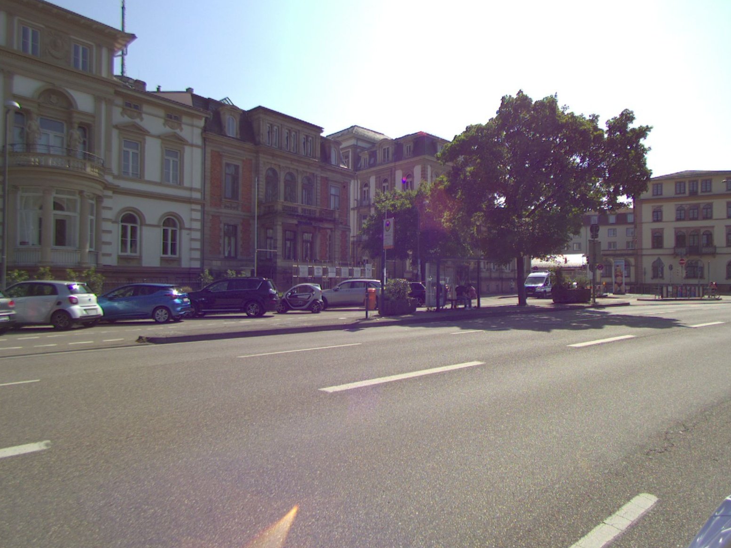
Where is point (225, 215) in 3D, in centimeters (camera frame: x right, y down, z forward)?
(-969, -389, 3230)

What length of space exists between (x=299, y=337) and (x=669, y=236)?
234 feet

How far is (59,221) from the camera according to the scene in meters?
29.3

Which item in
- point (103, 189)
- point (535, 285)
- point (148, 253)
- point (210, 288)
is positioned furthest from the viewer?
point (535, 285)

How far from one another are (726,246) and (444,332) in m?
69.4

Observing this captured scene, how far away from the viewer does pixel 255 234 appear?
1106 inches

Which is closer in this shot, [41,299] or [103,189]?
[41,299]

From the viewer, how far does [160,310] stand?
1697 centimetres

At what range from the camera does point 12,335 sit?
1324 centimetres

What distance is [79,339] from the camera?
11.8m

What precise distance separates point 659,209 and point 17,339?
76.4 metres

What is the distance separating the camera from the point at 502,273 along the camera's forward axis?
5220 centimetres

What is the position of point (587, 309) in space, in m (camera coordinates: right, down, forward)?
(10.30, 1.59, 21.62)

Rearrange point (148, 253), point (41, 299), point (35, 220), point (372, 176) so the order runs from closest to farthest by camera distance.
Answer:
point (41, 299) < point (35, 220) < point (148, 253) < point (372, 176)

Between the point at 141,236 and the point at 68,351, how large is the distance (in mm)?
19801

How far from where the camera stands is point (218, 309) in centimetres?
1992

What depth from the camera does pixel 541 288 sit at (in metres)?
41.9

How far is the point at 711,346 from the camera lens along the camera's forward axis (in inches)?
379

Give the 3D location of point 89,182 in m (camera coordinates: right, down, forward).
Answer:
(-13.91, -4.44, 23.50)

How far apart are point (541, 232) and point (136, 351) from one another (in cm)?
1959

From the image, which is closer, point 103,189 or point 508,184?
point 508,184

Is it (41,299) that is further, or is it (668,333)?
(41,299)

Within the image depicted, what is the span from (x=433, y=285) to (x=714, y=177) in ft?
212
